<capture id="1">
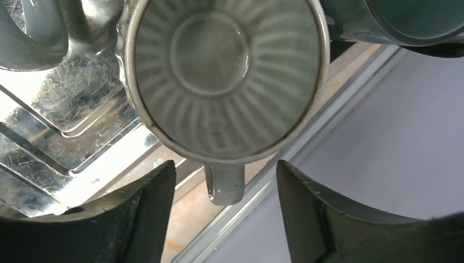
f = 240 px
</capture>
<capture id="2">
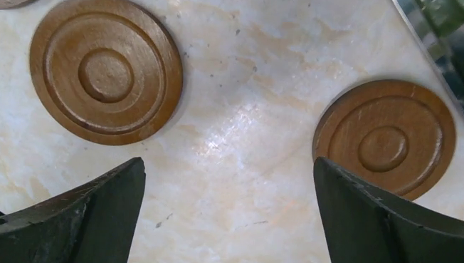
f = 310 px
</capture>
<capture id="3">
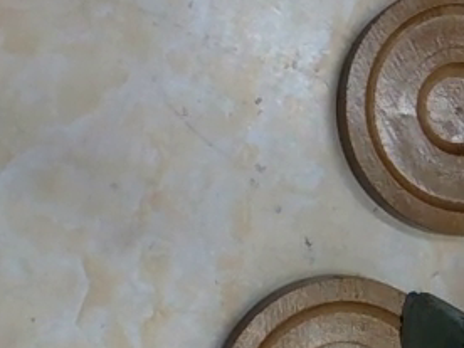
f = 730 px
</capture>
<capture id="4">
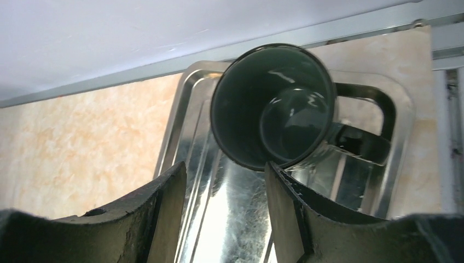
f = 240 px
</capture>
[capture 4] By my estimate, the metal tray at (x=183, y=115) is 0.315 meters from the camera.
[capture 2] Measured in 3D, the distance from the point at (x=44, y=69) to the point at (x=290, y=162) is 0.201 meters.
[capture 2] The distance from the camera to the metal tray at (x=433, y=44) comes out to 0.214 meters.
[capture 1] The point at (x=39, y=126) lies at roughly 0.155 meters from the camera.
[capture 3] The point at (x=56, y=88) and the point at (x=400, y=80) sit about 0.145 meters from each other.
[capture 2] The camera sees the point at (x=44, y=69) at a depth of 0.223 meters.
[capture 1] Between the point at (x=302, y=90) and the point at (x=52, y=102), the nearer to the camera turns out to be the point at (x=302, y=90).
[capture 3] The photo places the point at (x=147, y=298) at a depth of 0.297 meters.
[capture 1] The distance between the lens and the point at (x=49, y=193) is 0.173 meters.
